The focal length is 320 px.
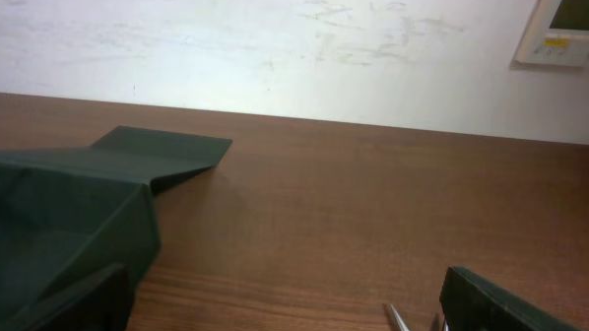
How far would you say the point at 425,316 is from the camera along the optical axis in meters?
0.279

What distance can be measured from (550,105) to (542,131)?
51mm

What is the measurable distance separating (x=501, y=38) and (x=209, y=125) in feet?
1.690

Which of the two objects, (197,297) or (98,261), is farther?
(197,297)

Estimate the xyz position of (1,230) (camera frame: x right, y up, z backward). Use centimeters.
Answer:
(-30.4, -6.7, -32.1)

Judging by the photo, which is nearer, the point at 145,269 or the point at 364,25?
the point at 145,269

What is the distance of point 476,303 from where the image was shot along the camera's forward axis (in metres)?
0.079

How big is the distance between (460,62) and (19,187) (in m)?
0.643

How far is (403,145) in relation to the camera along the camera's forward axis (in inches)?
22.08

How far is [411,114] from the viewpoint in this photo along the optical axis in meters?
0.610

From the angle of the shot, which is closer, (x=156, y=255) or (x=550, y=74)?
(x=156, y=255)

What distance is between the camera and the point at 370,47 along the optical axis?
55.2 cm

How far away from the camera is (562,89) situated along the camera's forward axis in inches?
22.16

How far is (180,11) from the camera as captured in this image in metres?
0.541

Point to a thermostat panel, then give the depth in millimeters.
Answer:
(563, 24), 499 millimeters

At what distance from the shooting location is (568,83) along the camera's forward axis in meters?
0.557

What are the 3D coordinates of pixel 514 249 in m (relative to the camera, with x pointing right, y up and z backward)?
(0.245, -0.094, -0.359)

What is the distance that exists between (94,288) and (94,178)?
25.8cm
